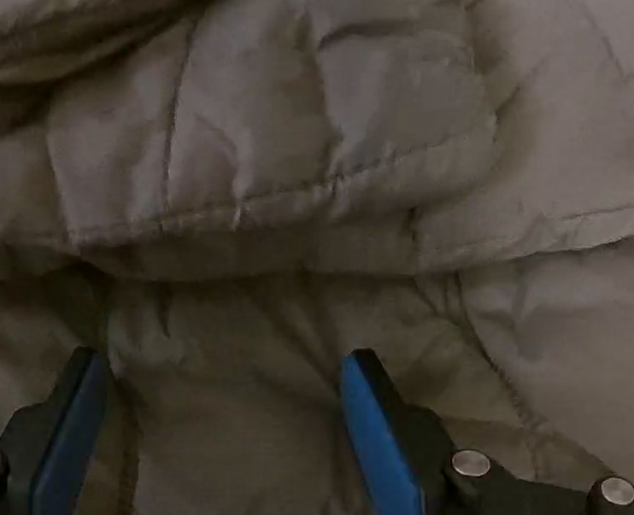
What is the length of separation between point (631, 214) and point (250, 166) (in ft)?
0.319

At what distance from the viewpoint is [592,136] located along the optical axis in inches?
4.74

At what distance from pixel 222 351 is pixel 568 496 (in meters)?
0.081

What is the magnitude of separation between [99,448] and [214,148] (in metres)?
0.075

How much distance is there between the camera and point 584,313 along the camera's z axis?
0.386 ft

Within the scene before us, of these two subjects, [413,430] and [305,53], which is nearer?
[413,430]

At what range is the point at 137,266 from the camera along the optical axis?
4.82 inches

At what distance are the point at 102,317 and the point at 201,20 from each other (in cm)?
8.1

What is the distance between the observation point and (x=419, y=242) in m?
0.124

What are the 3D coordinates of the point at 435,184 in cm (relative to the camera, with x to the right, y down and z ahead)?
(2.7, -1.6, 11.4)

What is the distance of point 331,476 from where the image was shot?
0.103 metres

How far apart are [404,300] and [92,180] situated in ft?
0.255

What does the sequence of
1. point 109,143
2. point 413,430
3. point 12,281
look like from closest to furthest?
point 413,430
point 109,143
point 12,281

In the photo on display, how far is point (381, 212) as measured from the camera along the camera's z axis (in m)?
0.118

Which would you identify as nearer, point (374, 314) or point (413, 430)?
point (413, 430)

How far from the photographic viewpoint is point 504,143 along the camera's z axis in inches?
4.74

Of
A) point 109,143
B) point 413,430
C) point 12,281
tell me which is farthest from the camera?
point 12,281

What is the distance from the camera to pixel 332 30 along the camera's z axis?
4.38 inches

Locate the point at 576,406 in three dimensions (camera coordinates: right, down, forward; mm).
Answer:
(61, 34, 108)

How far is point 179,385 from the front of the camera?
11.6 centimetres

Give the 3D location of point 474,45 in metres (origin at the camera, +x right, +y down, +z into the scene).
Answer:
(0.043, -0.054, 0.126)

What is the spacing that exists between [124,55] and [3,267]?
64 millimetres
